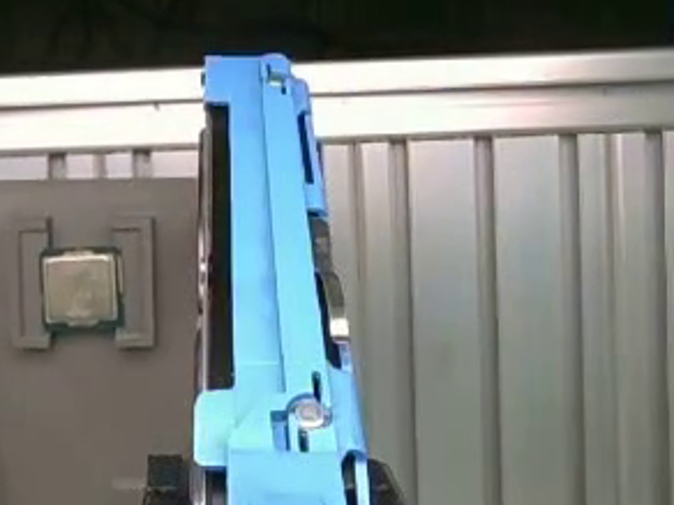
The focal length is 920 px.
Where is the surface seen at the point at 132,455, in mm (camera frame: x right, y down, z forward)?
(-96, 95, 432)

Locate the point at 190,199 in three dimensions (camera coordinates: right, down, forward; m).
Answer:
(-0.068, -0.025, 0.417)

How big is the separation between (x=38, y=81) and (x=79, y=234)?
7.4 cm

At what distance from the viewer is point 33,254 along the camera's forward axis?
15.93 inches

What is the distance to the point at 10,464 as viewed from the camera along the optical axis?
42.6 cm

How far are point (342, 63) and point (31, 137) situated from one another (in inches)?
5.91

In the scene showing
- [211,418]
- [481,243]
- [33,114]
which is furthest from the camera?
[481,243]

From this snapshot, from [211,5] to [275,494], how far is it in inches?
46.04

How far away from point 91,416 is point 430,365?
6.35 inches

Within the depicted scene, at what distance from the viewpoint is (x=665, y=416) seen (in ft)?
1.527

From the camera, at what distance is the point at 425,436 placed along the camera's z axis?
17.85 inches

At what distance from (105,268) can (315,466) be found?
0.962 ft

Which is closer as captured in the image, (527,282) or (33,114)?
(33,114)

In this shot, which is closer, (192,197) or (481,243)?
(192,197)

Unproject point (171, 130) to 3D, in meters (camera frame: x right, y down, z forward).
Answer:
(-0.077, -0.057, 0.419)

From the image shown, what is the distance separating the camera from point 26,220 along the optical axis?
1.327 ft

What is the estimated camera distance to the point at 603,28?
50.80 inches

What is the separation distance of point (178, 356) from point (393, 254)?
11.1cm

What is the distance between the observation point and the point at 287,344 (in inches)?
5.82

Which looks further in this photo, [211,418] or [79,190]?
[79,190]

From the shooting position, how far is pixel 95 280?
0.406 meters

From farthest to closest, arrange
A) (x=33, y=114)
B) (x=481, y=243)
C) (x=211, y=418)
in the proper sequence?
(x=481, y=243), (x=33, y=114), (x=211, y=418)

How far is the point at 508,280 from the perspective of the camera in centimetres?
44.7
